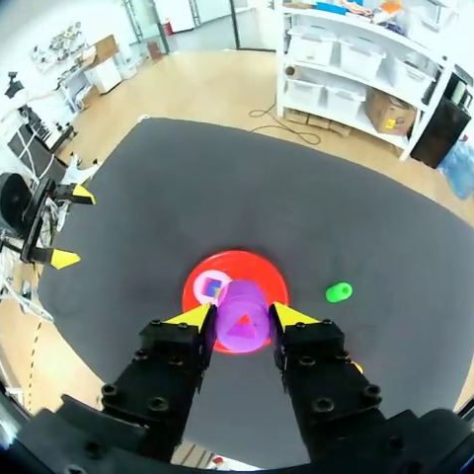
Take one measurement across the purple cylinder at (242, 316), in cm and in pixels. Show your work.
Actual span ≈ 2.9 cm
Edge pixels: (217, 316), (268, 316)
Span in the image = 268 − 217 = 51 px
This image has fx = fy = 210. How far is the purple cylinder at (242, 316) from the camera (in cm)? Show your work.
Depth = focal length × actual span / span in the image = 210 × 2.9 / 51 = 11.9 cm
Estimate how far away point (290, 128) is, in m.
1.48
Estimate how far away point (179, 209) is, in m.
0.41
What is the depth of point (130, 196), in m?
0.43
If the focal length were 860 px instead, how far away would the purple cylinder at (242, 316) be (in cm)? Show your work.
Depth = focal length × actual span / span in the image = 860 × 2.9 / 51 = 48.9 cm
